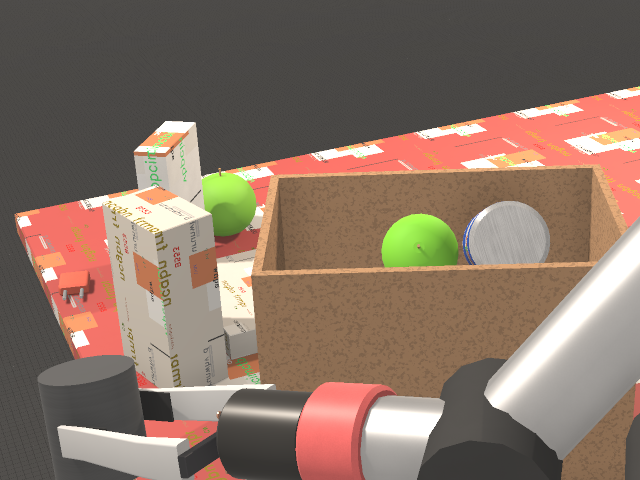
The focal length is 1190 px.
Is the camera more than 3 metres away from the charger at (74, 283)?
Answer: nope
camera to the can at (506, 235) distance pls
Answer in metres.
Answer: 0.967 metres
How far from the camera would you say the mug at (92, 405) is in metres?
Answer: 0.792 metres
which one is more distant the point at (626, 212) or the box at (167, 288)
Answer: the point at (626, 212)
In the actual world, the charger at (74, 283) is how far from the box at (167, 288) in metres?
Answer: 0.295 metres
how far is it the mug at (92, 405) to the can at (506, 235)
Answer in metres.
Answer: 0.368 metres
From the camera, how far is the point at (174, 163) in metres?
Answer: 1.332 metres
